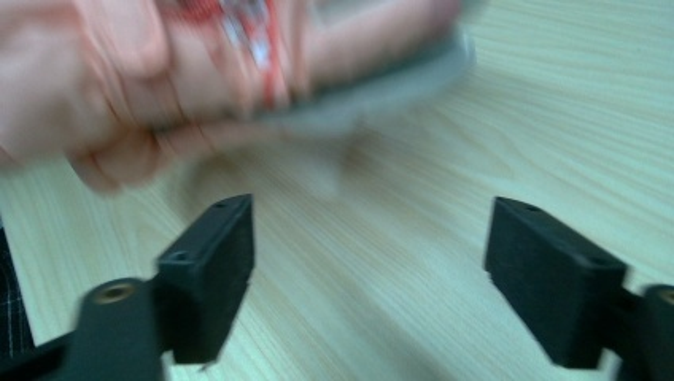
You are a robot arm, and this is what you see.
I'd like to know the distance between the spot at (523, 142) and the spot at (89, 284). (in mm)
Approx. 262mm.
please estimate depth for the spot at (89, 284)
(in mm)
Approx. 192mm.
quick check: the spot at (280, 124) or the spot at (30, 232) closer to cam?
The spot at (280, 124).
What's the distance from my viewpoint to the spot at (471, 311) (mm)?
Approx. 150mm.
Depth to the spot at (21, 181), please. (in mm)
Approx. 262mm.
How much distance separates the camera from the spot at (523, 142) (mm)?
Approx. 202mm.
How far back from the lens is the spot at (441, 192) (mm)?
Approx. 190mm.
